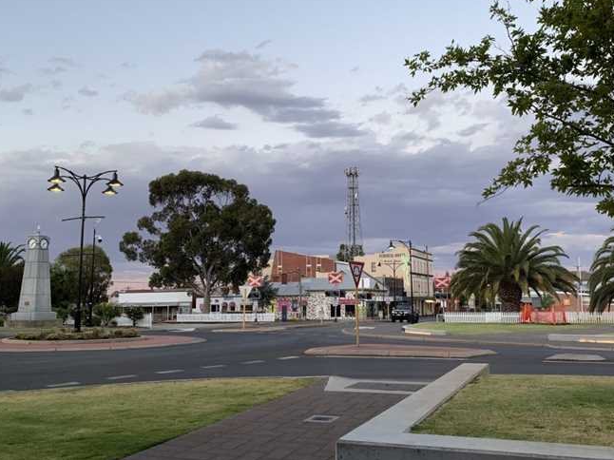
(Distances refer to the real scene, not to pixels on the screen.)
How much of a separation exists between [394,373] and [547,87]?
29.3ft

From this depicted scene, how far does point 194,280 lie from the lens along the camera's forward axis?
7987 cm

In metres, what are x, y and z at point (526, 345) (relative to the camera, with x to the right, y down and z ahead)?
(9.25, 4.87, 27.07)

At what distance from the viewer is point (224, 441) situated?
8125 mm

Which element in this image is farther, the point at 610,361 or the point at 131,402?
the point at 610,361

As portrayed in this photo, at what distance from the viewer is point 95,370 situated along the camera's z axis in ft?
61.0

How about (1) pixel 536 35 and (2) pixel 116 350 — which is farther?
(2) pixel 116 350

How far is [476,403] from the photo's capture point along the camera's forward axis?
854 cm

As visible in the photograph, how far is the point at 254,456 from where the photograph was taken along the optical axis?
7.35 m

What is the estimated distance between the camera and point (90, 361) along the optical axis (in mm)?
21762

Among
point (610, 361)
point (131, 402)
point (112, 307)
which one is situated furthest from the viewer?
point (112, 307)

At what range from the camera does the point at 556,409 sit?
7.98 m

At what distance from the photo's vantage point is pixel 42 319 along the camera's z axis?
4237cm

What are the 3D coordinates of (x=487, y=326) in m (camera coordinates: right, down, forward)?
(12.27, 6.57, 43.71)

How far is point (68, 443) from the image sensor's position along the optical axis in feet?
26.4

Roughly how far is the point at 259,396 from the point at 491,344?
62.1 ft

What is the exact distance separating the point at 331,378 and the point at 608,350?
14.5 meters

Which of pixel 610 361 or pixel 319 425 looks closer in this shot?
pixel 319 425

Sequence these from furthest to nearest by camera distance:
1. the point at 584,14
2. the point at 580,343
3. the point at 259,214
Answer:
1. the point at 259,214
2. the point at 580,343
3. the point at 584,14

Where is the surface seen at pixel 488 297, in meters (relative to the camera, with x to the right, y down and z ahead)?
(13.81, 5.18, 48.87)

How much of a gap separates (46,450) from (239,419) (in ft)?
9.03

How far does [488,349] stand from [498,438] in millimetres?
19914

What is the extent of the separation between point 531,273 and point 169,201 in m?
44.8
